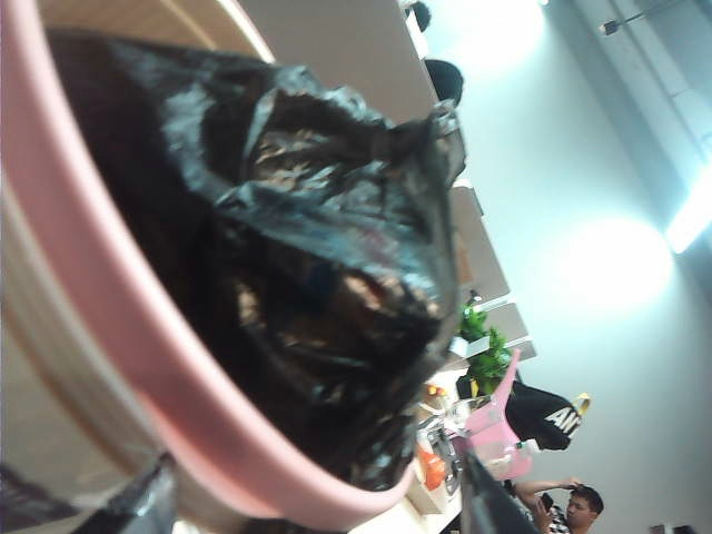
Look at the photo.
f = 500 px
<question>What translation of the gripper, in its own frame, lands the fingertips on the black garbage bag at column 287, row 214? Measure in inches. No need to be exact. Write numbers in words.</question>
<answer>one inch to the left / one inch up / three inches forward</answer>
